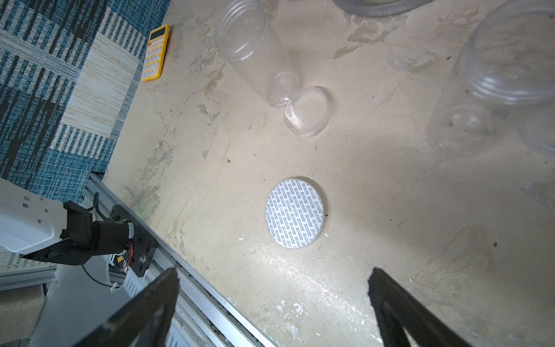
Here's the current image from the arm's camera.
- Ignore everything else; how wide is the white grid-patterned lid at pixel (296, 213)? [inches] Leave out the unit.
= 3.2
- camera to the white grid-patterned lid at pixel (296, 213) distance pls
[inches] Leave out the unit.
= 10.0
